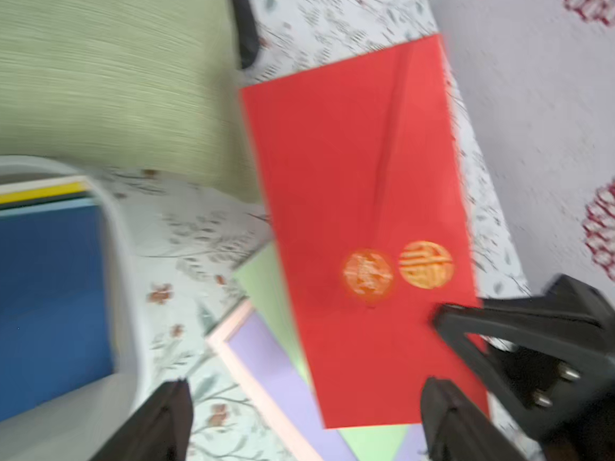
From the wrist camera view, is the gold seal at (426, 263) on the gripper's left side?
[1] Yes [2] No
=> [2]
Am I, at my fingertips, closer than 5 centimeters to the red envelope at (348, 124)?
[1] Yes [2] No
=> [2]
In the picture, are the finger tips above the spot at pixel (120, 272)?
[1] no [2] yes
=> [1]
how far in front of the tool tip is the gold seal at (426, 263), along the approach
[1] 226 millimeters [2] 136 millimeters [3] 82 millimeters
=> [3]
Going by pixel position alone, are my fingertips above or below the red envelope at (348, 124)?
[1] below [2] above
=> [1]
